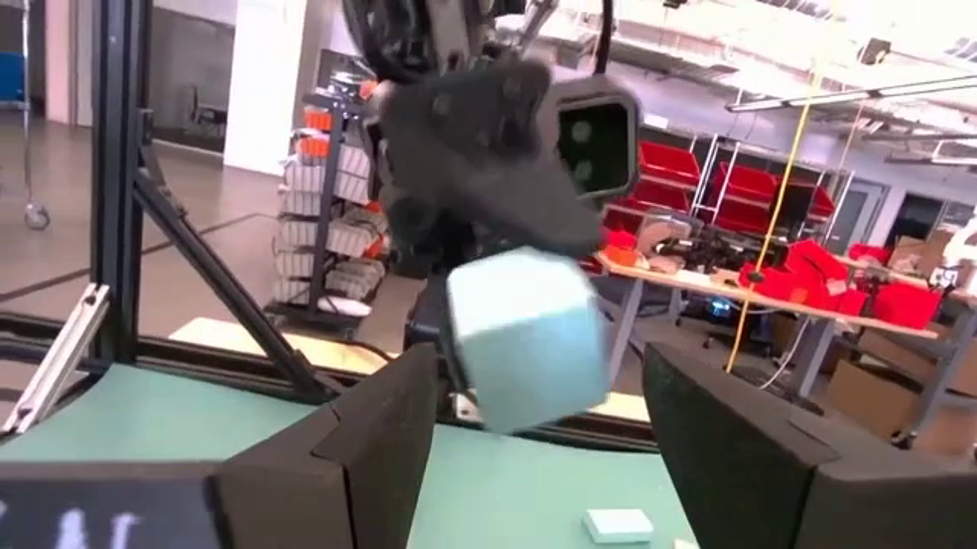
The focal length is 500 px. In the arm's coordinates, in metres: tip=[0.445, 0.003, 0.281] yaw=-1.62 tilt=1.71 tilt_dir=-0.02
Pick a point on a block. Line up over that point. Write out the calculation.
Block: pixel (519, 343)
Where the gripper would land: (539, 361)
Error right in the picture ≈ -0.005 m
Error up in the picture ≈ -0.002 m
Picture right, in the arm's axes = (cos(yaw), sin(yaw)) = (cos(-1.62), sin(-1.62)) = (-0.049, -0.999)
Picture up, in the arm's axes = (-sin(yaw), cos(yaw)) = (0.999, -0.049)
Move = error right × picture right + error up × picture up = -0.005 × (-0.049, -0.999) + (-0.002) × (0.999, -0.049) = (-0.002, 0.005) m
New position = tip + move = (0.445, 0.003) + (-0.002, 0.005) = (0.443, 0.008) m
Length of the move = √((-0.002)² + 0.005²) = 0.005 m
Already lined up (within 0.02 m)? 0.005 < 0.02, so yes
